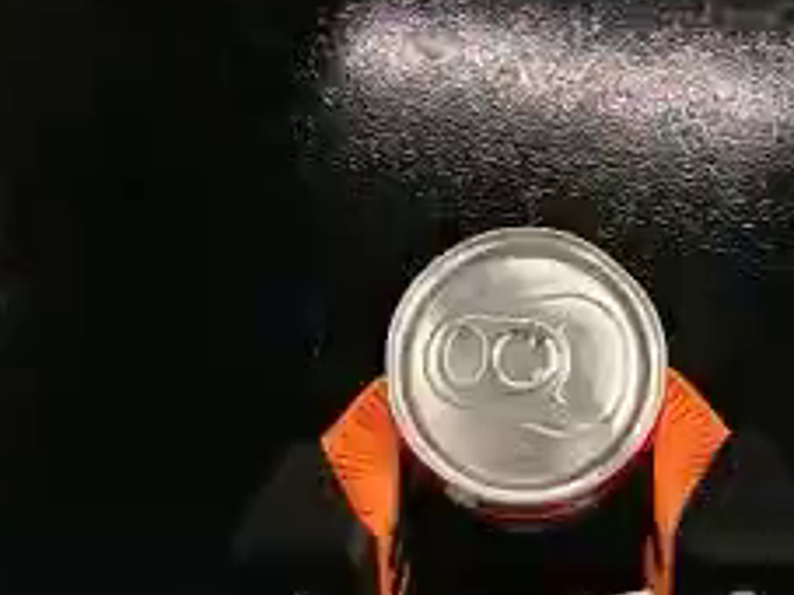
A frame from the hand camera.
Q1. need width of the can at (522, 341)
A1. roughly 2.3 inches

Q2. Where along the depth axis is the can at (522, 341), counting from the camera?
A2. roughly 6.9 inches

